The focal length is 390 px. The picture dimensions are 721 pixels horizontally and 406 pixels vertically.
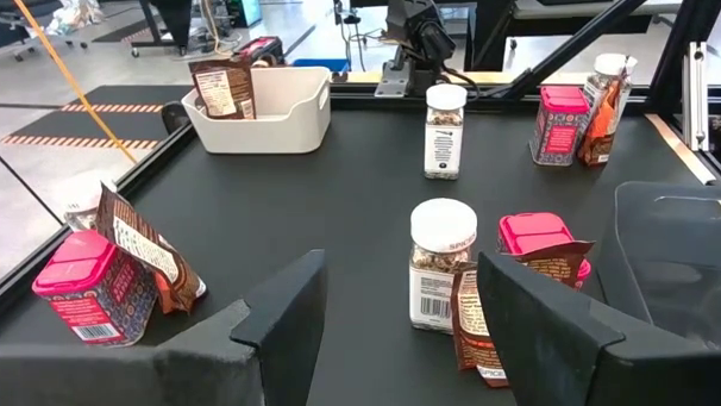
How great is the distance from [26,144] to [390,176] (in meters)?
3.216

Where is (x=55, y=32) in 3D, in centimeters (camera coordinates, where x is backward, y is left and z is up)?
(-490.2, 386.7, 215.6)

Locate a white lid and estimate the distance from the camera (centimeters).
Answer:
(443,225), 26.2 centimeters

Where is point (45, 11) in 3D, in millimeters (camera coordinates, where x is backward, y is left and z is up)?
(-4830, 3921, 2387)

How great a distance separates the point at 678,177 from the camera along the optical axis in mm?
452

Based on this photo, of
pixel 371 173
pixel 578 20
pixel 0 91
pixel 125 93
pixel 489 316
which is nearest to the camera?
pixel 489 316

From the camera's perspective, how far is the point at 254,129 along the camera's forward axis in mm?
548

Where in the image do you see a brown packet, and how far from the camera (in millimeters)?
[472, 328], 254 millimeters

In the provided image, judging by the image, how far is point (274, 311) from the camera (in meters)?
0.070

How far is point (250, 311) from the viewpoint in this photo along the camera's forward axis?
0.230ft

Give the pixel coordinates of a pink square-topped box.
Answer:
[541,243]

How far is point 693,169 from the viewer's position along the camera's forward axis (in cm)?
46.3

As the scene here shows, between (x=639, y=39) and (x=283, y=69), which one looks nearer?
(x=283, y=69)

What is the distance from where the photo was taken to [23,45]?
15.149 feet

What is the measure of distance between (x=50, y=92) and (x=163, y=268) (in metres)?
4.247

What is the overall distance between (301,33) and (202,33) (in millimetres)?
1270

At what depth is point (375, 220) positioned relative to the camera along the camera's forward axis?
16.97 inches

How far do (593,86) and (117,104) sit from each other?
3.551m

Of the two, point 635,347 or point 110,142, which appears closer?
point 635,347

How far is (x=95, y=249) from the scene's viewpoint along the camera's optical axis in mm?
302
